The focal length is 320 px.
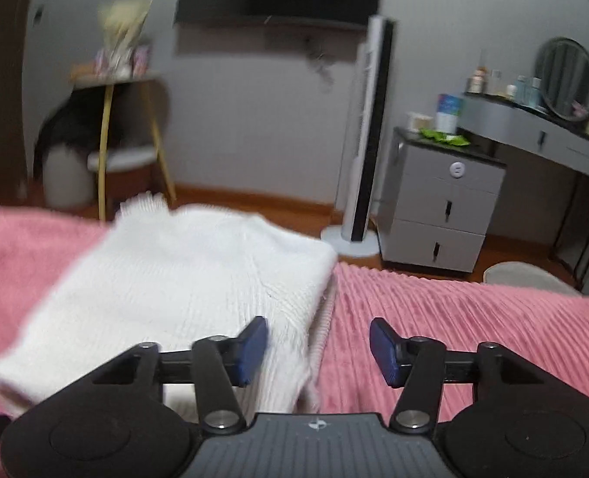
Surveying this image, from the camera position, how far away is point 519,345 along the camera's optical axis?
0.212 metres

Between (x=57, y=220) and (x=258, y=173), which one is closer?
(x=57, y=220)

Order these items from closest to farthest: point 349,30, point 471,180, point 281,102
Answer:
point 471,180, point 349,30, point 281,102

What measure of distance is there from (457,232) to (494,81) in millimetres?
726

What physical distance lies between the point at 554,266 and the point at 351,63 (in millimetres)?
1554

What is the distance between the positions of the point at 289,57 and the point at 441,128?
77.7cm

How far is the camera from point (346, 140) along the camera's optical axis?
4.944 ft

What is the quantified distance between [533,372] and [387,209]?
1.265 meters

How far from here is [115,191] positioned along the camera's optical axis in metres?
1.466

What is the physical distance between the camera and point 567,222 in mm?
1373

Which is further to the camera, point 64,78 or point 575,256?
point 64,78

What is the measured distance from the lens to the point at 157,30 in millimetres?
1350

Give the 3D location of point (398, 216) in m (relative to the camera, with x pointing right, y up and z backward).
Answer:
(0.383, 0.085, -1.148)

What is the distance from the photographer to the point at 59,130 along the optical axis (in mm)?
1264

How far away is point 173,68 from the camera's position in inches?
56.93

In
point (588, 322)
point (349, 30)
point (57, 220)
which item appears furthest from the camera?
point (349, 30)

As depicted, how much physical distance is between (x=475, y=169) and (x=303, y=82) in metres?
0.883

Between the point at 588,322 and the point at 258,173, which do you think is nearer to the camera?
the point at 588,322

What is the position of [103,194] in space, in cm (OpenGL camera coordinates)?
(-88.0, 20.8, -129.2)

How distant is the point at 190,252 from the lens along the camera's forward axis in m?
0.245

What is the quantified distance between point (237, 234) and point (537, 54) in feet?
5.502

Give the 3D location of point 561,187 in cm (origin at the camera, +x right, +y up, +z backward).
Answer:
(144.8, 30.0, -130.7)

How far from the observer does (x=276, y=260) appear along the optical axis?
219mm
